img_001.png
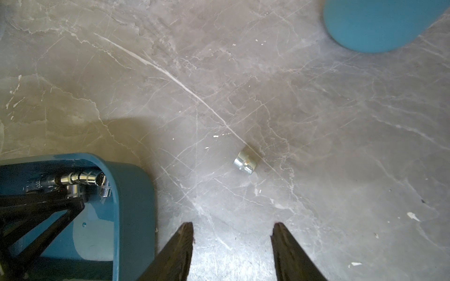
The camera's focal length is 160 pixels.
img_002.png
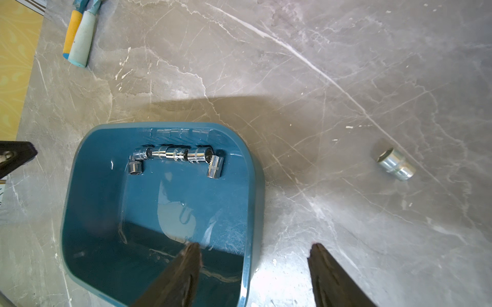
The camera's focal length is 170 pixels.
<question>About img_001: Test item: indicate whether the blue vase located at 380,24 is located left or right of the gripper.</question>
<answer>Right.</answer>
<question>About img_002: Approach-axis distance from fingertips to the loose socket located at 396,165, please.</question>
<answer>Around 0.063 metres.</answer>
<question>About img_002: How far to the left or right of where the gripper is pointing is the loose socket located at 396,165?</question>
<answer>Right by 0.121 metres.</answer>
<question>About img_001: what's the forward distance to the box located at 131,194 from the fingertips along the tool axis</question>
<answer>Around 0.056 metres.</answer>
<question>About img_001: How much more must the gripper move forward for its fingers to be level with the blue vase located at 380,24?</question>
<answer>Around 0.109 metres.</answer>
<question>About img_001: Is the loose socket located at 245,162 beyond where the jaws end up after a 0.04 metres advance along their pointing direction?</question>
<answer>Yes.</answer>
